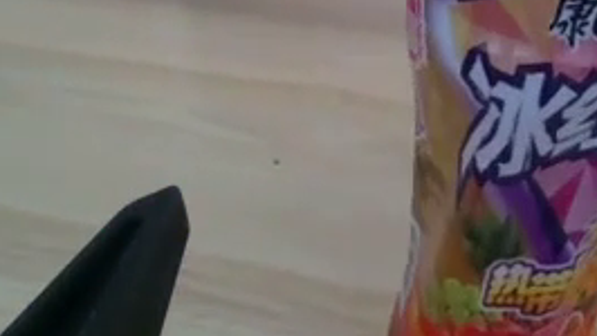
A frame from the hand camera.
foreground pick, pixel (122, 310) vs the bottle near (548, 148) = pixel (122, 310)
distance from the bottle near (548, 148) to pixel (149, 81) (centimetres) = 32.4
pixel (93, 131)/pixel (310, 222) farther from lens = pixel (93, 131)
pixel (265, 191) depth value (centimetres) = 33.5
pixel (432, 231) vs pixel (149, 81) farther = pixel (149, 81)
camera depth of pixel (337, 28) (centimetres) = 47.6
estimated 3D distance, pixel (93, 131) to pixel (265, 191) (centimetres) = 10.4
